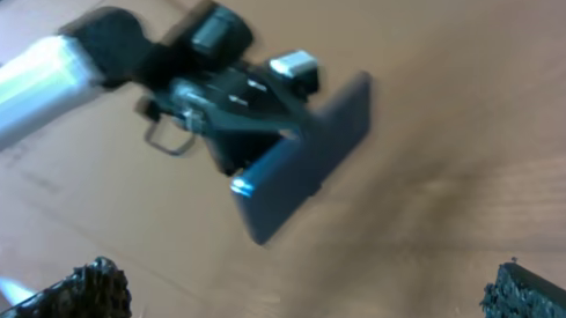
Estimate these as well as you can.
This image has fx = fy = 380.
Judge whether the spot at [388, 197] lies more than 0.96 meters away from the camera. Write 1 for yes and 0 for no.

0

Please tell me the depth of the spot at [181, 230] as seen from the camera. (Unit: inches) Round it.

39 inches

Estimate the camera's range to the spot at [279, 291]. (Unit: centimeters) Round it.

58 centimeters

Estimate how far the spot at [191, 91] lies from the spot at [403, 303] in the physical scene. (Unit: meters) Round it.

0.26 meters

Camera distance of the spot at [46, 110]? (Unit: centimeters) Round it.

34 centimeters

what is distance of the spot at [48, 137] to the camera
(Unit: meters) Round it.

0.95 meters

